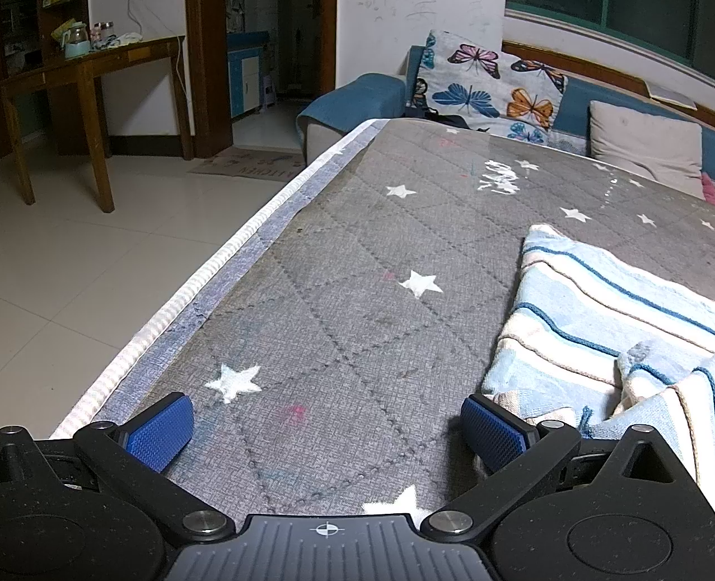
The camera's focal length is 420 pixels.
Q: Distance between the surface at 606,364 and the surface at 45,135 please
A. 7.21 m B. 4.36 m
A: B. 4.36 m
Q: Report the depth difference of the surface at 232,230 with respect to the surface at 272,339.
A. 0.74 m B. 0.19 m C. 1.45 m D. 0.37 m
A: C. 1.45 m
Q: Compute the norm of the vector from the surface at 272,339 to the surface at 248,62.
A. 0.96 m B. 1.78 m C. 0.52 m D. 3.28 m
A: D. 3.28 m
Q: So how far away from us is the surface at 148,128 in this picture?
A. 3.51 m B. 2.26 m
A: B. 2.26 m
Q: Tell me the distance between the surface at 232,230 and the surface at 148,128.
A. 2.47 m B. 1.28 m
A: B. 1.28 m
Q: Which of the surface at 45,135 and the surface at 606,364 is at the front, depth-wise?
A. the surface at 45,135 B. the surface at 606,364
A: B. the surface at 606,364
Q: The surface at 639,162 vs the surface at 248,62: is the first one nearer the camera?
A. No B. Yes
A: B. Yes
